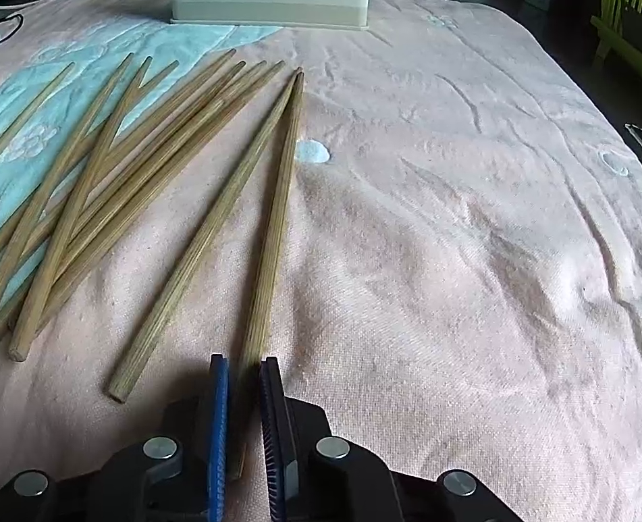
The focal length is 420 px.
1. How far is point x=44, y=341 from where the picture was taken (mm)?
~123 millimeters.
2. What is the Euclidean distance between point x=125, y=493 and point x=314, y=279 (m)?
~0.108 meters.
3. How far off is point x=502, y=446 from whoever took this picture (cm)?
~11.8 centimeters.
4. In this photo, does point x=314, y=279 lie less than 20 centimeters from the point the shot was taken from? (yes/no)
Yes.
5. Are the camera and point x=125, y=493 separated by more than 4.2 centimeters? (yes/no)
Yes.
